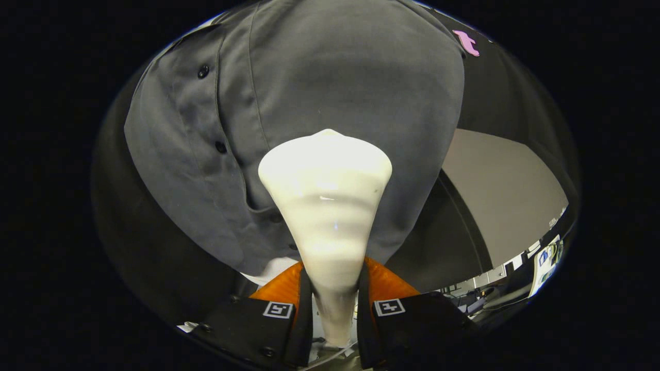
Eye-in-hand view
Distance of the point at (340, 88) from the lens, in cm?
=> about 11.2 centimeters
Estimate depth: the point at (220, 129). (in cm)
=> about 12.6 centimeters
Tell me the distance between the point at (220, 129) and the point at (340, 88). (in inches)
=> about 4.7 inches
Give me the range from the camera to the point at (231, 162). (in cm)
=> about 14.9 centimeters
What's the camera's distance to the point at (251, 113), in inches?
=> about 4.8 inches
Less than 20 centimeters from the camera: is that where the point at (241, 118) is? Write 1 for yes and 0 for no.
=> 1
